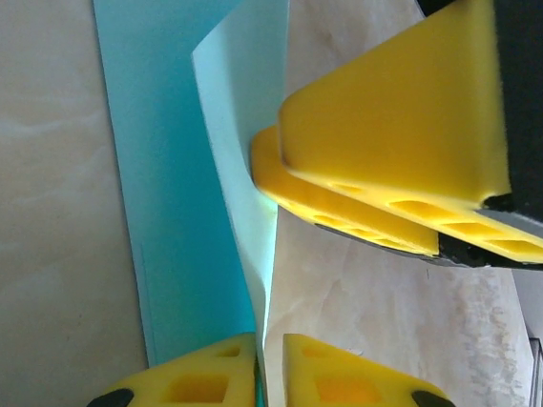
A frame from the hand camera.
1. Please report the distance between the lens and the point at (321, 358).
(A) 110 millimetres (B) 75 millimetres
B
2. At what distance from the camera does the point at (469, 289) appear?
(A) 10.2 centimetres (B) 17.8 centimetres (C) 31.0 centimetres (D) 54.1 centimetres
C
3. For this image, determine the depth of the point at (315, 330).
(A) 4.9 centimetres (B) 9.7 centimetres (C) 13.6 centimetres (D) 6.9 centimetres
C
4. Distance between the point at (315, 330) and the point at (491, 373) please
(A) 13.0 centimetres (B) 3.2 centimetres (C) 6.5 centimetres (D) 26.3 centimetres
D
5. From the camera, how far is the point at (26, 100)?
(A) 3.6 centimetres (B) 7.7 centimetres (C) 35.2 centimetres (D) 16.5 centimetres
B
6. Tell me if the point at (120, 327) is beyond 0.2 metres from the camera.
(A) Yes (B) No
B
